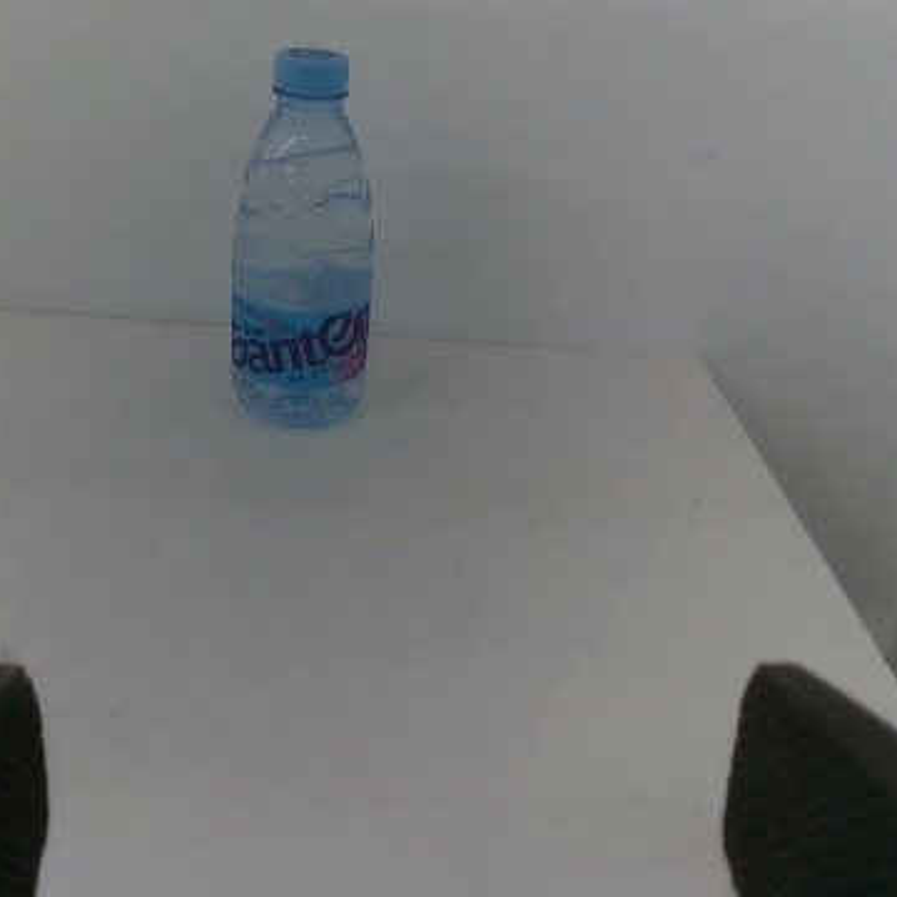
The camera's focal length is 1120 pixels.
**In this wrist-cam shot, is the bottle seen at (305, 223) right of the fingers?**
no

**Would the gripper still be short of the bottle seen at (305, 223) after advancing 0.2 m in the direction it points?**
yes

